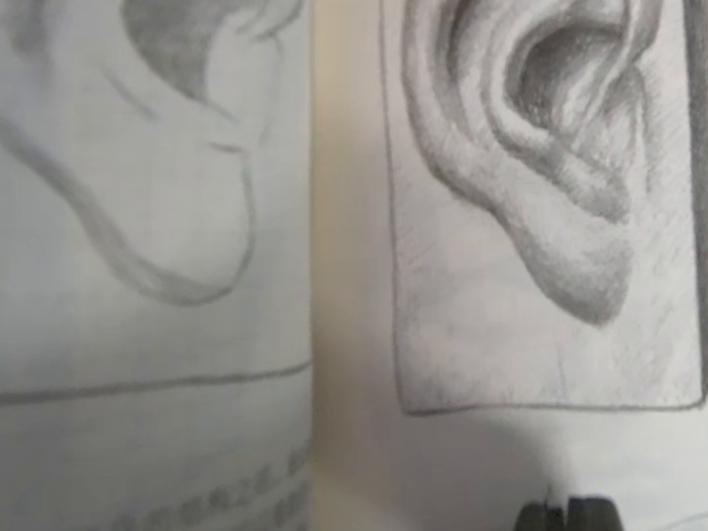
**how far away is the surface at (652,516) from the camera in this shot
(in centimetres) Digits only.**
11.0

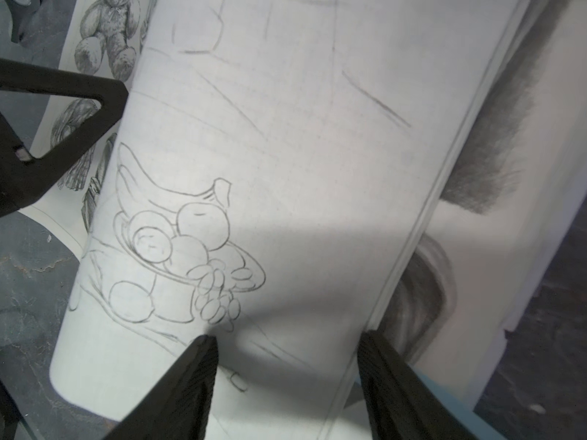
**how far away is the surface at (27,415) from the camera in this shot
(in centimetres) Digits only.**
22.9

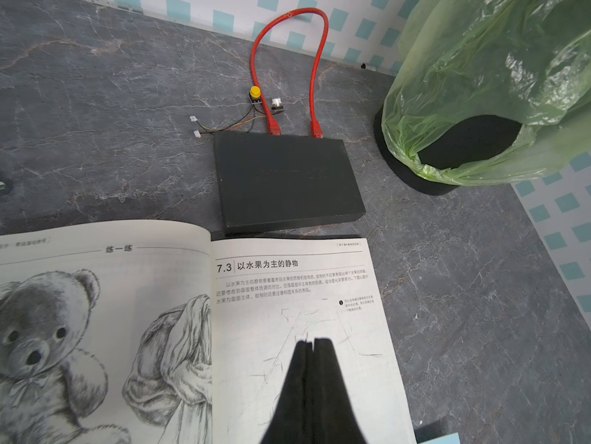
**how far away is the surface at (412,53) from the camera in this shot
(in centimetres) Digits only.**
25.3

